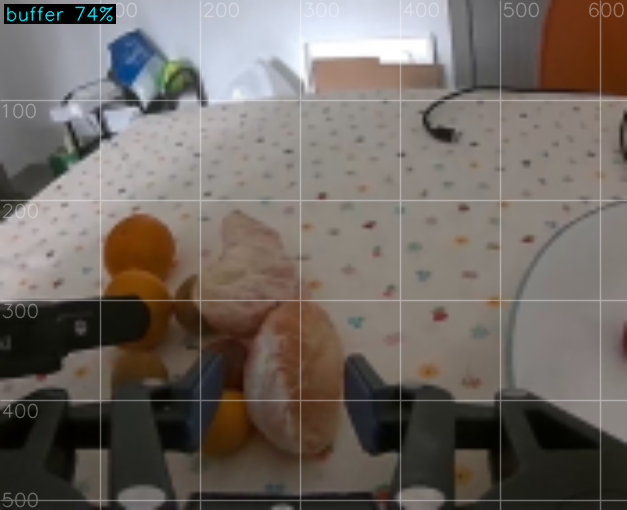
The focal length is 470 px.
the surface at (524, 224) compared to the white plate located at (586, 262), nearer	the white plate located at (586, 262)
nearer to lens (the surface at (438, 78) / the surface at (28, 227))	the surface at (28, 227)
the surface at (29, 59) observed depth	1988mm
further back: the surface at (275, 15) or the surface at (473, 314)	the surface at (275, 15)
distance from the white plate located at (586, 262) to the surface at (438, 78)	1510mm
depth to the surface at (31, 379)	213mm
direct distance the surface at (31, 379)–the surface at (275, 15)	1666mm
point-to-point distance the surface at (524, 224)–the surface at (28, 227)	380mm
